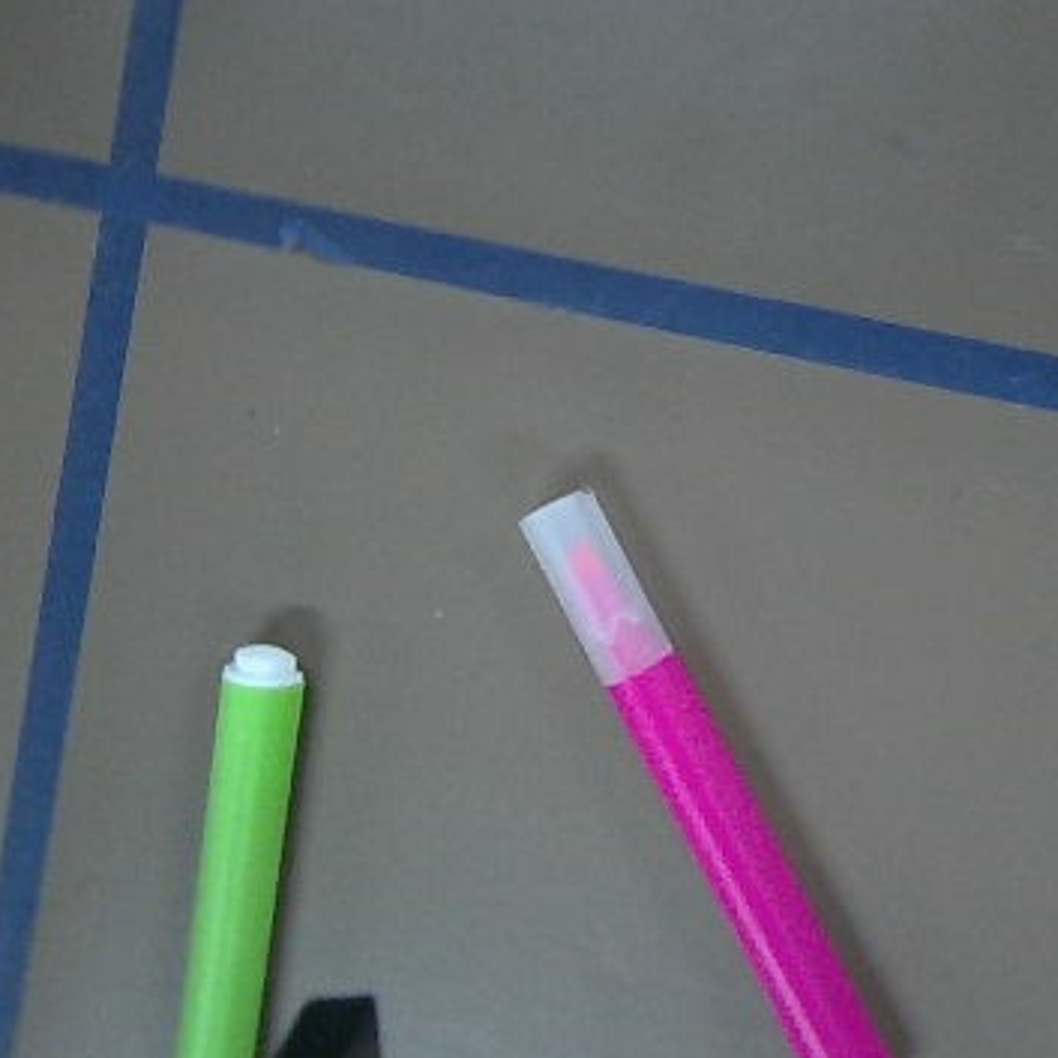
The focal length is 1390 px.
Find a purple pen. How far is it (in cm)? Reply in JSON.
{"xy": [828, 1029], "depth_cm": 25.4}
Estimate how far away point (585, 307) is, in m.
0.263
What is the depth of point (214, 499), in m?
0.276
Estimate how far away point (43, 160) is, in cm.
27.7
